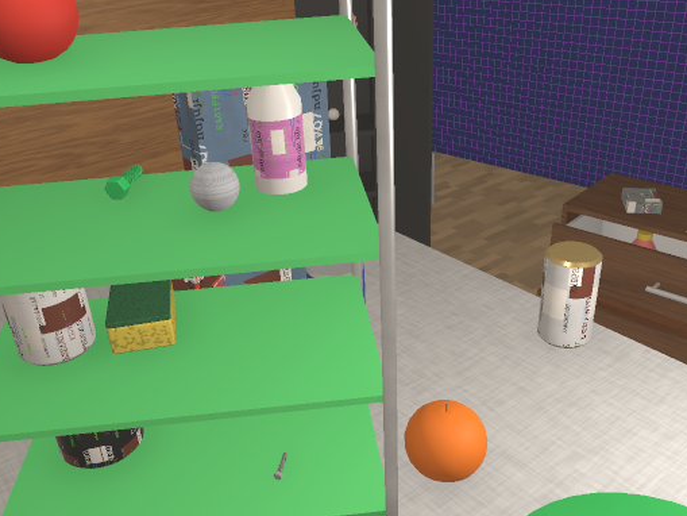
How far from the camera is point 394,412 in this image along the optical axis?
60.3 centimetres

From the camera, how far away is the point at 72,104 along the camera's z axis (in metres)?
1.07

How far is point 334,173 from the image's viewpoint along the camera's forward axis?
27.03 inches

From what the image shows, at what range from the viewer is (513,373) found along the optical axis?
0.85 m

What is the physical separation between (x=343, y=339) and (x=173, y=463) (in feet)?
0.76

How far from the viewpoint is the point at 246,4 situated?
120.0 centimetres

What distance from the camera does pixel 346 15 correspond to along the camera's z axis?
0.66 m

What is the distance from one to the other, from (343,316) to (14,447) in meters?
0.40

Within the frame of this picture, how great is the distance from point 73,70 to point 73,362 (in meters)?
0.29

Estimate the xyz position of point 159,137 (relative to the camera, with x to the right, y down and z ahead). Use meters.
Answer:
(-0.308, -0.202, 1.180)

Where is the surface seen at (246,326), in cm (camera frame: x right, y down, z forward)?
(-9.8, 6.9, 70.6)

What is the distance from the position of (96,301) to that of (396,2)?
157.7 centimetres

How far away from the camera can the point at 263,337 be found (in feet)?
2.25

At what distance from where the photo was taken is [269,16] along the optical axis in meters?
1.24

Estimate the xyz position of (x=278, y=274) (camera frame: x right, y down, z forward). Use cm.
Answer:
(-9.6, 2.5, 103.8)

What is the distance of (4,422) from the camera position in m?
0.59
